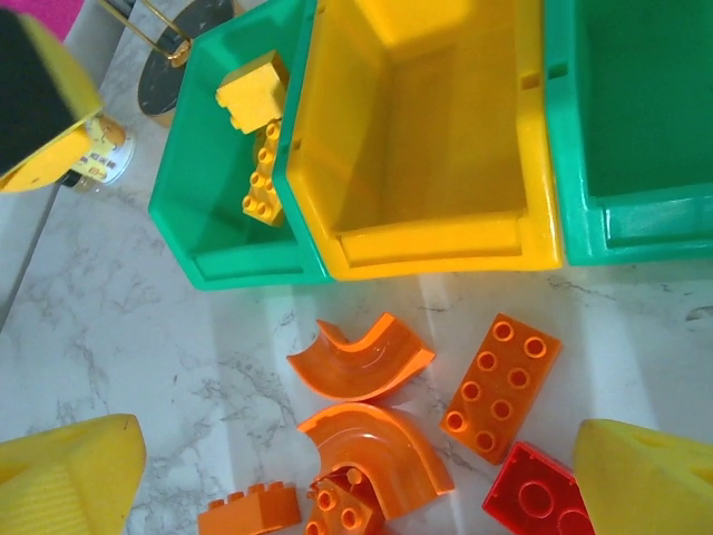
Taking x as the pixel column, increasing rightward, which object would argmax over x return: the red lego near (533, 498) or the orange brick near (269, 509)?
the red lego

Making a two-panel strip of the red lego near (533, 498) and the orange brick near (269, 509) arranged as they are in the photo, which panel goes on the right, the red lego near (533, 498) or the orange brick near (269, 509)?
the red lego

